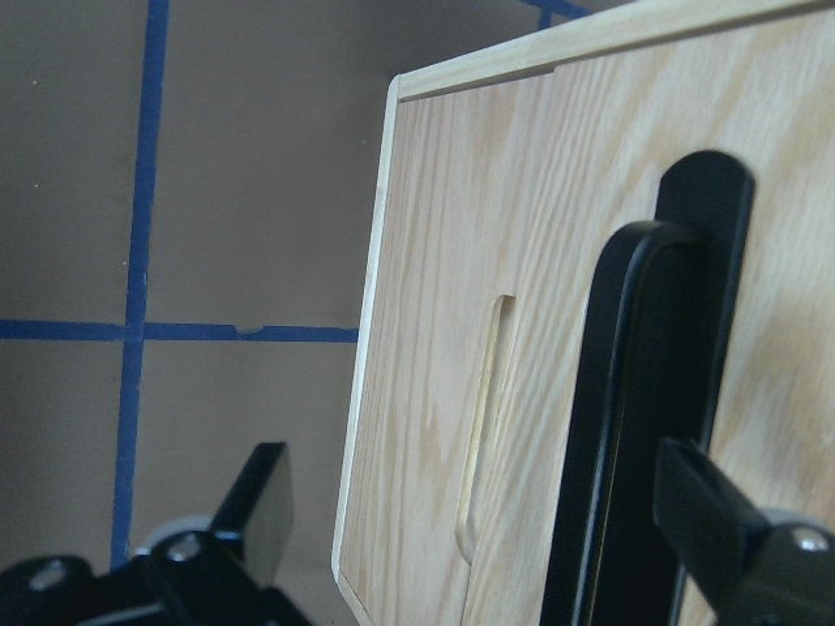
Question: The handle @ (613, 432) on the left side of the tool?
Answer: no

